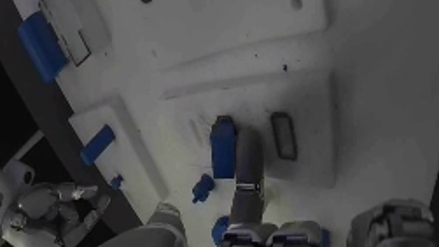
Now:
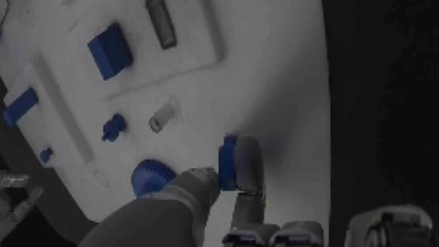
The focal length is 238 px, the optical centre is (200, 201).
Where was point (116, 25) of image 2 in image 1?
[229, 120]
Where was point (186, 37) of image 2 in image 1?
[307, 159]
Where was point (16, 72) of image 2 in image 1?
[87, 102]
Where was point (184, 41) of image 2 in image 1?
[304, 161]
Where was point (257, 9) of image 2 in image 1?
[380, 156]
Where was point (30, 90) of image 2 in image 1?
[106, 128]
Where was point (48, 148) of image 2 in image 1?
[118, 175]
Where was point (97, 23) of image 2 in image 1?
[204, 108]
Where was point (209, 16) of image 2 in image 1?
[334, 149]
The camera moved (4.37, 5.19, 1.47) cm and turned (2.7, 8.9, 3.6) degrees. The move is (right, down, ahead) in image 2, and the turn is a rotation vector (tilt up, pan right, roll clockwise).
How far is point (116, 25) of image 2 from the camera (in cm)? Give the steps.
In image 1: (229, 120)
Lens distortion: too large to triangulate
Estimated depth ≈ 12.3 cm
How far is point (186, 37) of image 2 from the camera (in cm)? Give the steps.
In image 1: (307, 159)
Lens distortion: too large to triangulate
Estimated depth ≈ 11.0 cm
